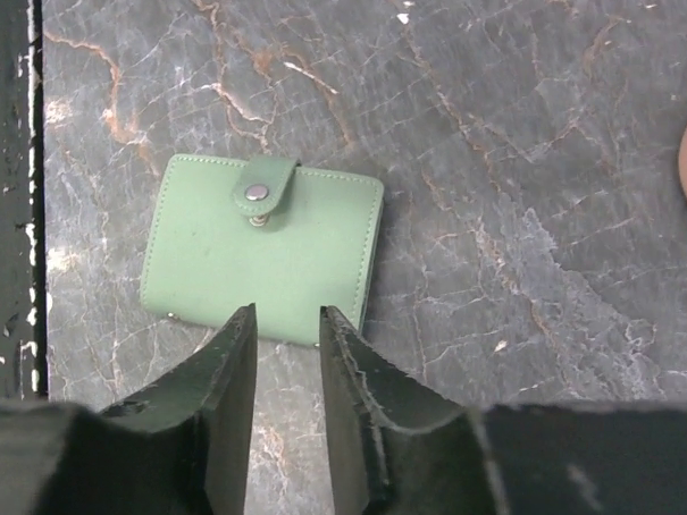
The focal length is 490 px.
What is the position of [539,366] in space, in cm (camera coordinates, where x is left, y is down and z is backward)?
(-8.0, 4.5, -21.1)

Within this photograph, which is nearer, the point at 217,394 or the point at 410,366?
the point at 217,394

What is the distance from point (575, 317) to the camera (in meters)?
0.21

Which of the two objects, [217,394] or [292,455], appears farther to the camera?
[292,455]

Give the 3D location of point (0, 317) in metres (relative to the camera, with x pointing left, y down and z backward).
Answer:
(0.189, 0.033, -0.251)

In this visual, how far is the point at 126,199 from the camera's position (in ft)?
0.83

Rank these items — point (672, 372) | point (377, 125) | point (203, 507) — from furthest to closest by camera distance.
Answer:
point (377, 125) > point (672, 372) > point (203, 507)

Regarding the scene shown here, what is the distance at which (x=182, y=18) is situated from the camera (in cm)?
26.5

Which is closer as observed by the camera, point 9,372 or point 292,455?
point 292,455

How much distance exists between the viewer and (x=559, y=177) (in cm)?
22.2

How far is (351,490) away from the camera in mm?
79

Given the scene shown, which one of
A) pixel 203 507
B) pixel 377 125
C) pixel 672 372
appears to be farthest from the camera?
pixel 377 125

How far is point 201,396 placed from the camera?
78 millimetres

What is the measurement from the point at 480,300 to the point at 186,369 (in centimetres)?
15.4

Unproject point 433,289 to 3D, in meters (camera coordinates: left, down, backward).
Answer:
(-0.039, 0.014, -0.222)

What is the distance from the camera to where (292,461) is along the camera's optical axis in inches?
8.58

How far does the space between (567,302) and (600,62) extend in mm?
107

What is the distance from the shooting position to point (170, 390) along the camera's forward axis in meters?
0.08

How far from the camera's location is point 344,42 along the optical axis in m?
0.25

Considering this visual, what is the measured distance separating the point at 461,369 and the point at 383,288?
0.156 ft

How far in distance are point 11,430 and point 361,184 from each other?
0.19m

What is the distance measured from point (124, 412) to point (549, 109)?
0.22 m

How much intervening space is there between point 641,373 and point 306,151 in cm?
17.1
